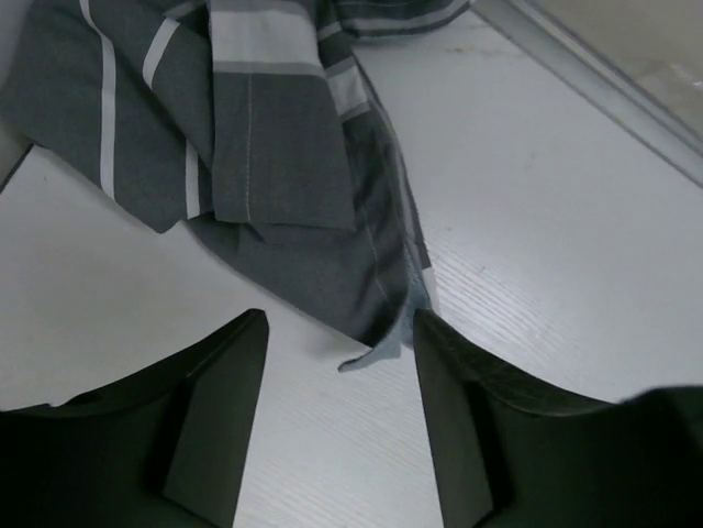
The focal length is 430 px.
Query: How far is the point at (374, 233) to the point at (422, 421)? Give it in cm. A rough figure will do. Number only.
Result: 15
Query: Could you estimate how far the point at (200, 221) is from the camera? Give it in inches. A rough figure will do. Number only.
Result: 10
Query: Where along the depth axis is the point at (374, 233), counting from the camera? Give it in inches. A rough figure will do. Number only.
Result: 10
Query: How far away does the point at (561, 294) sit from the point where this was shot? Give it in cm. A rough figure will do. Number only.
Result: 33
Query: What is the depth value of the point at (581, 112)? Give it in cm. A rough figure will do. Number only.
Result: 33
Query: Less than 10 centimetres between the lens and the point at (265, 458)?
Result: No.
